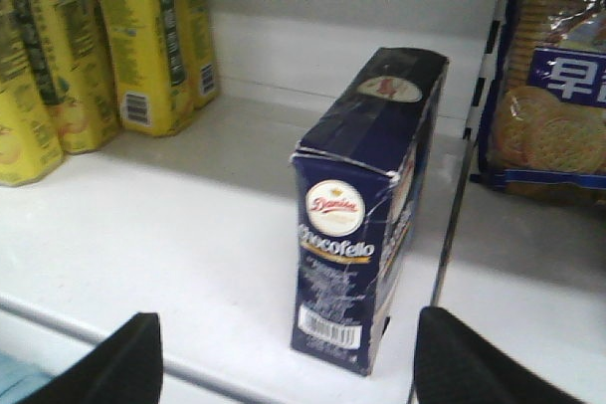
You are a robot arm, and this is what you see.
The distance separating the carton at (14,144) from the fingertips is 33 cm.
